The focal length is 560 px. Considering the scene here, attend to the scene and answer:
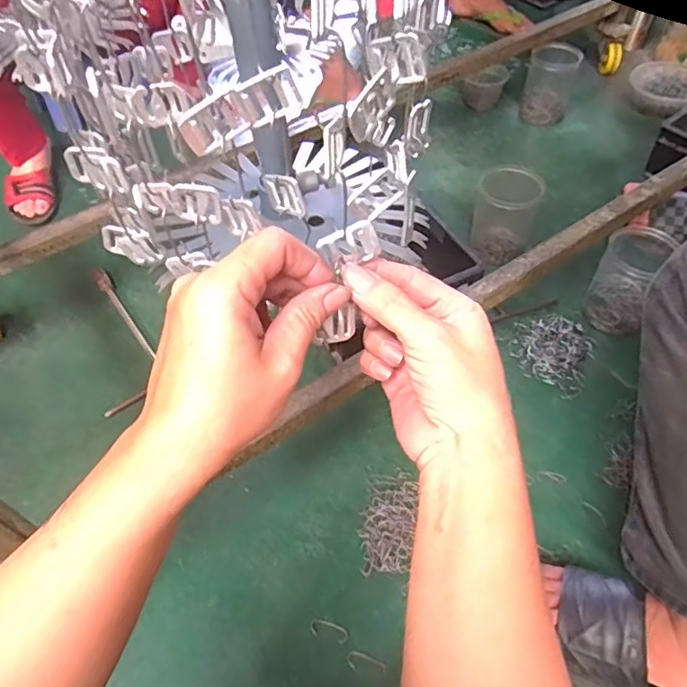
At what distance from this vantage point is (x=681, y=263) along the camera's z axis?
0.470m

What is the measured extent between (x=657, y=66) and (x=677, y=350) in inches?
45.56

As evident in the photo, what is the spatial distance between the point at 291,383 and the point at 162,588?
545 millimetres

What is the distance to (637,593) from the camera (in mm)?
579

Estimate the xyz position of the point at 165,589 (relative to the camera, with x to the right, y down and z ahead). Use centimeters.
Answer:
(-21.4, 29.7, 67.5)

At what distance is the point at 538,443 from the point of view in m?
0.777

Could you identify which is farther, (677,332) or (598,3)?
(598,3)

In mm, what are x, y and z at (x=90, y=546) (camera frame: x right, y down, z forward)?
(-107, 85, 236)

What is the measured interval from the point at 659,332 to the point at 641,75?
1.104 m

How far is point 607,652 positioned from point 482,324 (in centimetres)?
46.9

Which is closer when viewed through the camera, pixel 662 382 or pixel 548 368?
pixel 662 382

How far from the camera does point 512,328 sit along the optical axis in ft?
2.925

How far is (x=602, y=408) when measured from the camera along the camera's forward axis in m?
0.797

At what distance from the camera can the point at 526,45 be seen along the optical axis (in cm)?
122.0

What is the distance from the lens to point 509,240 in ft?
3.211

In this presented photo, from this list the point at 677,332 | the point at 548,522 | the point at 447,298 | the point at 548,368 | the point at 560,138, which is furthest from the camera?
the point at 560,138

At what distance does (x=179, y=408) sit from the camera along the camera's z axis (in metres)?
0.234

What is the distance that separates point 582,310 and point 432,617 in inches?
30.88

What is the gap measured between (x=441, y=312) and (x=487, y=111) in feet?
3.973

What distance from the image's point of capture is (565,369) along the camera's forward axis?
84.2cm

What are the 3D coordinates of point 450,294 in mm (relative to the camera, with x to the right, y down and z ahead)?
(57, -26, 297)

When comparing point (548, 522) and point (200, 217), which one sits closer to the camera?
point (200, 217)

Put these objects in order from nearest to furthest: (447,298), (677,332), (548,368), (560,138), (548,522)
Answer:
(447,298) → (677,332) → (548,522) → (548,368) → (560,138)
